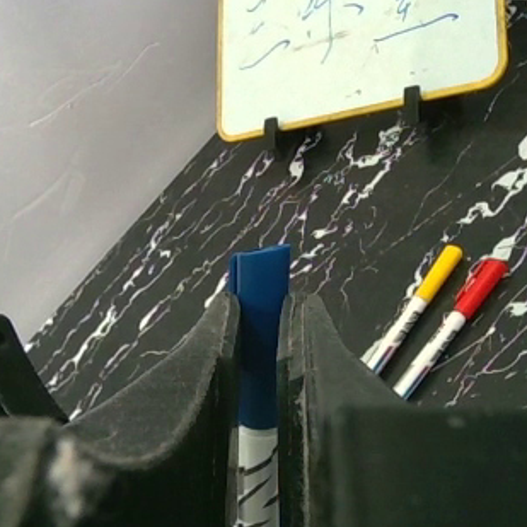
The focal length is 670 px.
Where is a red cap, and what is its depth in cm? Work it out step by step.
Position in the image: (492, 270)
Opposite edges: (459, 311), (497, 260)
Size in pixels = √((497 − 459)² + (311 − 260)²) = 64 px
Actual size ≈ 3.9 cm
Depth = focal length × actual size / size in pixels = 670 × 3.9 / 64 = 40.8 cm
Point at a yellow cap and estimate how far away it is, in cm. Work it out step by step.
Position in the image: (442, 270)
Opposite edges: (423, 297), (456, 248)
Size in pixels = √((456 − 423)² + (297 − 248)²) = 59 px
Actual size ≈ 3.9 cm
Depth = focal length × actual size / size in pixels = 670 × 3.9 / 59 = 44.3 cm
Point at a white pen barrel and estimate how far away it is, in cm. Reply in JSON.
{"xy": [427, 359], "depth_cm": 39.0}
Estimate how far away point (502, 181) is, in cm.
46.3
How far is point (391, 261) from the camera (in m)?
0.470
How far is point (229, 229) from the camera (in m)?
0.613
